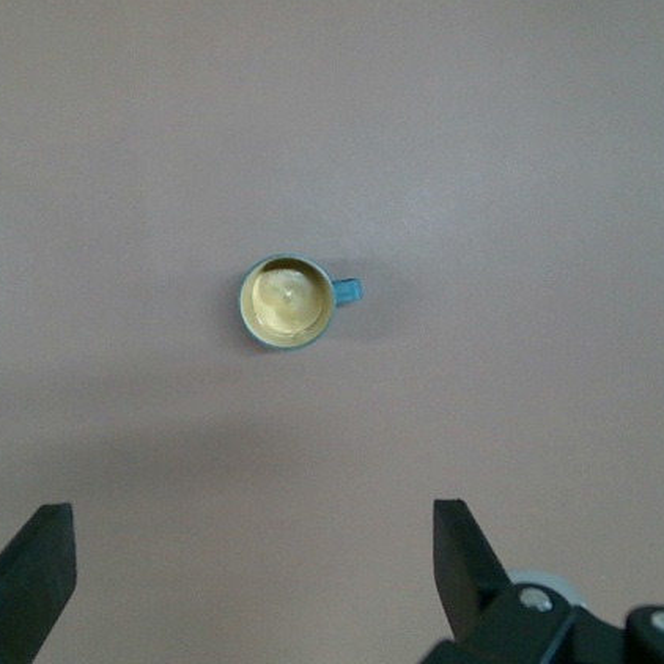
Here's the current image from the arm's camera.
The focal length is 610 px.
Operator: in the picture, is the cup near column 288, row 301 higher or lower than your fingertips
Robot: Higher
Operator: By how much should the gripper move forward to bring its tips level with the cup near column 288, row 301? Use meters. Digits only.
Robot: 0.431
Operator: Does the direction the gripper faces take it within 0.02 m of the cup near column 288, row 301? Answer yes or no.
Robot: Yes
